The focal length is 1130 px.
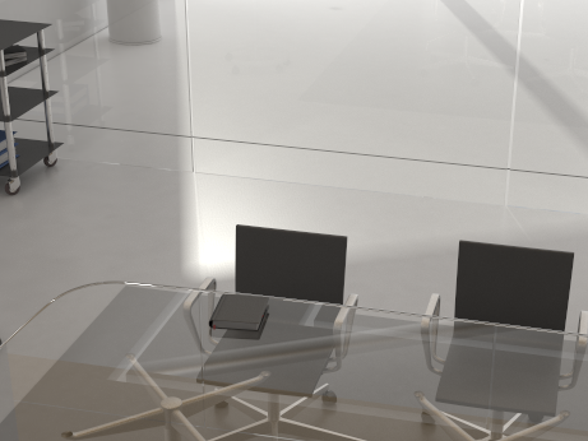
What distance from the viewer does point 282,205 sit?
21.1ft

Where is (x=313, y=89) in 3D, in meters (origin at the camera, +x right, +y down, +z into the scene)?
(0.11, -0.74, 6.47)

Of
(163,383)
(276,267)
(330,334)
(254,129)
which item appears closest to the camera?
(163,383)

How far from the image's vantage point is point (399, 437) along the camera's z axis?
3.11 metres

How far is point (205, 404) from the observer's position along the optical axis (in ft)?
10.8

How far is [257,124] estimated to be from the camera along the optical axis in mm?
6649

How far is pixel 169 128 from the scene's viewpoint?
681 cm

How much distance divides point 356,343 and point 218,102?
332 cm

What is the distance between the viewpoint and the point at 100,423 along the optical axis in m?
3.21

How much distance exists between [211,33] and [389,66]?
3.40 ft

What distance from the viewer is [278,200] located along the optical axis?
256 inches

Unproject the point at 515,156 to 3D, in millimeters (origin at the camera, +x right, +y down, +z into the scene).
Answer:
(1247, -364, 6285)

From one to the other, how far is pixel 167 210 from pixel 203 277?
849mm

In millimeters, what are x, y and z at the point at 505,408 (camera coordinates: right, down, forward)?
(613, 547, 3233)

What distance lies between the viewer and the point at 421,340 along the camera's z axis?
3.60 meters

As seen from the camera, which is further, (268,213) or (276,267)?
(268,213)

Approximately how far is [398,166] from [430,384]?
10.7 ft

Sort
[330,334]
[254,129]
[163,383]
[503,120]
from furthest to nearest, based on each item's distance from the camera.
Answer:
[254,129] > [503,120] > [330,334] > [163,383]

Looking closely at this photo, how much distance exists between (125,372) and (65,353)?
23 cm

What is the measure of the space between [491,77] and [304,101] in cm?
109

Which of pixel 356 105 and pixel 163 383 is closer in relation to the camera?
pixel 163 383

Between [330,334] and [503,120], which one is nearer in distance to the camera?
[330,334]

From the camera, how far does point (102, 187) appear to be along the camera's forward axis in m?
6.67
